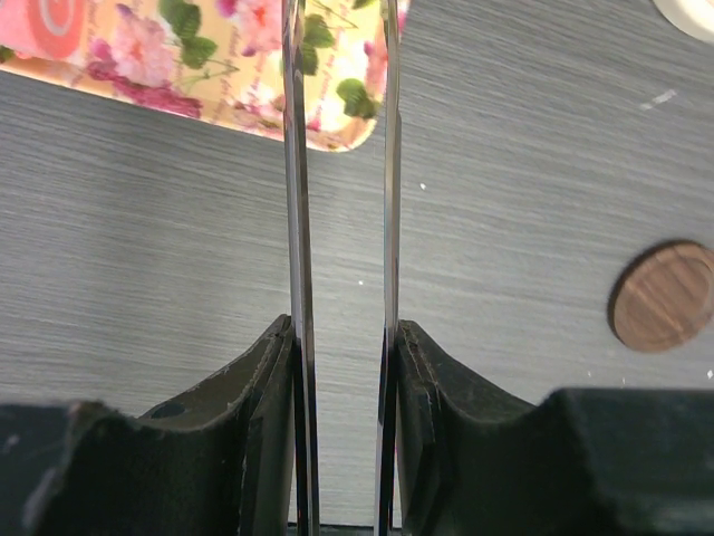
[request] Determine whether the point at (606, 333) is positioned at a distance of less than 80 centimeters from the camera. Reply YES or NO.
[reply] YES
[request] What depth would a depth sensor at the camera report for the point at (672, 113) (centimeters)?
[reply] around 27.8 centimeters
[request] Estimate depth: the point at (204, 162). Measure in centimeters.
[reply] around 24.8 centimeters
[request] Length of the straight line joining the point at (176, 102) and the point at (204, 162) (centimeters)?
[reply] around 3.5 centimeters
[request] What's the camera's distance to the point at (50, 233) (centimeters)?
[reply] around 24.9 centimeters
